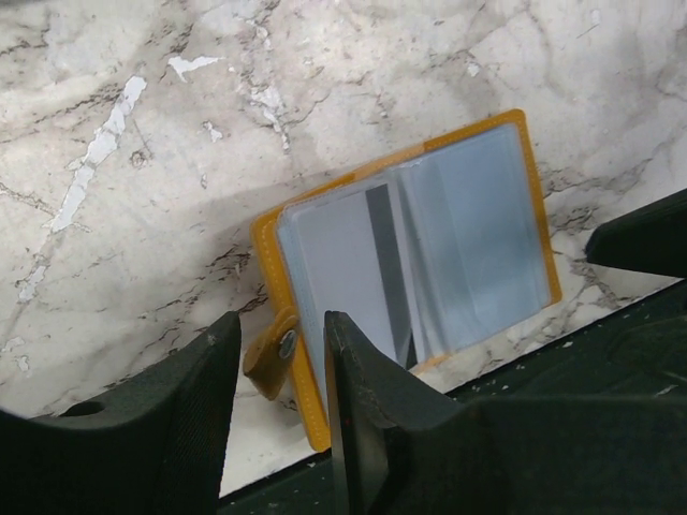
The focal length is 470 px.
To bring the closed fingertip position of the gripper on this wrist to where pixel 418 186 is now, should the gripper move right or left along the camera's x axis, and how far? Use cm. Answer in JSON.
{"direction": "right", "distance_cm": 5.2}

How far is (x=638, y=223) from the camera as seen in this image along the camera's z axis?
17.2 cm

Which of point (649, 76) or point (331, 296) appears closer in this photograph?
point (331, 296)

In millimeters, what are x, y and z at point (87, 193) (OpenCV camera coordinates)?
(-93, -23, 161)

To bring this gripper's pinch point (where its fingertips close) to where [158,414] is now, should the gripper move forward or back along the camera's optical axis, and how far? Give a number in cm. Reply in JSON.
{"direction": "back", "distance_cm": 8.1}

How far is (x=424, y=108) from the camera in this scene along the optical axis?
8.49 inches

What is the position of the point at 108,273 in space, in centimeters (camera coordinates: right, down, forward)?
(-8.8, 0.6, 16.7)

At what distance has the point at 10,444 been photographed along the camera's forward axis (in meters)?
0.035

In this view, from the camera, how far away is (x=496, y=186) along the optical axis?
22.4cm

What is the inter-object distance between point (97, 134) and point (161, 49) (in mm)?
39

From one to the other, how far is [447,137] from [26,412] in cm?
20.8

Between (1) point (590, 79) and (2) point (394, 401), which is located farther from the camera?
(1) point (590, 79)

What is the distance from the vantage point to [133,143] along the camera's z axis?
0.166 m

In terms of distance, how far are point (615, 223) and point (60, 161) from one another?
200 millimetres

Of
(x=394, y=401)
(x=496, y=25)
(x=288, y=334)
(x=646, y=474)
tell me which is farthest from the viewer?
(x=496, y=25)

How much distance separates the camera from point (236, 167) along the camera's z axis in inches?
7.19

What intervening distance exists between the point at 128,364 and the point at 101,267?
0.129 ft

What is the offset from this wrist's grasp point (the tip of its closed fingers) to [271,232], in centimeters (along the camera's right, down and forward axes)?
(-0.9, -3.0, 3.6)

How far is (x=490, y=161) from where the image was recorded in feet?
0.726

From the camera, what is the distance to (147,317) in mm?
175

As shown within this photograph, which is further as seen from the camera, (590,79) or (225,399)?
(590,79)

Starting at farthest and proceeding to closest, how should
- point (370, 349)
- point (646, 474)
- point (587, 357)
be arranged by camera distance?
1. point (587, 357)
2. point (370, 349)
3. point (646, 474)

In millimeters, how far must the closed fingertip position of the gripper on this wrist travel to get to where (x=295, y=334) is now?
28

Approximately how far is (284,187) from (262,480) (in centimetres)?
13.2

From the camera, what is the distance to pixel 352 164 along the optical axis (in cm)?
20.4

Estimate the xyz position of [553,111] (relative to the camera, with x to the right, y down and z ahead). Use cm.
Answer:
(10.7, -7.5, 24.8)

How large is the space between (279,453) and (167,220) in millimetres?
115
